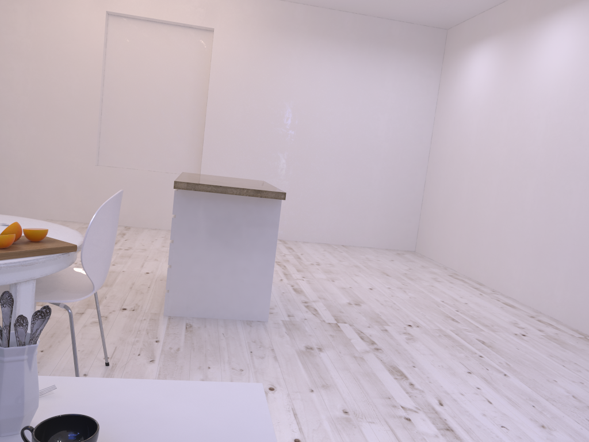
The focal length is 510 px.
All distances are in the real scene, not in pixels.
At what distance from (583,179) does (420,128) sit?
2.91 meters

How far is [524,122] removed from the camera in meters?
4.83

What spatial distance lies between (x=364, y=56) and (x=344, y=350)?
4.56m

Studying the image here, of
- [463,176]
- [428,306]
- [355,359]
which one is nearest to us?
[355,359]

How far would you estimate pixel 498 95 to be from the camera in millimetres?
5300

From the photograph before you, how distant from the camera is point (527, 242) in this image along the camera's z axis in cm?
461

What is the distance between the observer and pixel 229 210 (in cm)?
313

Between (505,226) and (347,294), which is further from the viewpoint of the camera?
(505,226)

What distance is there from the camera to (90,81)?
5936 millimetres

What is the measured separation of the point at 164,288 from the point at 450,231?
3628mm

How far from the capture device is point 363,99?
6.53m

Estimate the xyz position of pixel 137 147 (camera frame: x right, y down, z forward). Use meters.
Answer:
(-1.93, -0.91, 6.26)

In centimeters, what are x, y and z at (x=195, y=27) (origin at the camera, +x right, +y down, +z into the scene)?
(-120, -234, 615)

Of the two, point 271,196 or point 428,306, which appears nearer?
point 271,196

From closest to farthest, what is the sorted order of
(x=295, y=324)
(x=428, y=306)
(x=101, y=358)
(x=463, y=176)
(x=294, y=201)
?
(x=101, y=358) < (x=295, y=324) < (x=428, y=306) < (x=463, y=176) < (x=294, y=201)

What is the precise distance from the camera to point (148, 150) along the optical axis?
20.6ft

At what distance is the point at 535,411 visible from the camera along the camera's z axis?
2415 mm

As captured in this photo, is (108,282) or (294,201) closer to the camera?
(108,282)

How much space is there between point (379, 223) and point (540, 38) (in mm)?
2935

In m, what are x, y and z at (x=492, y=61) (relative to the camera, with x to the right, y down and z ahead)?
(2.12, -1.71, 5.47)

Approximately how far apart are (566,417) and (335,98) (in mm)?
4830

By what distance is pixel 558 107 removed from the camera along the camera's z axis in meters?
4.37

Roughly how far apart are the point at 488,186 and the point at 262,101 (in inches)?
112
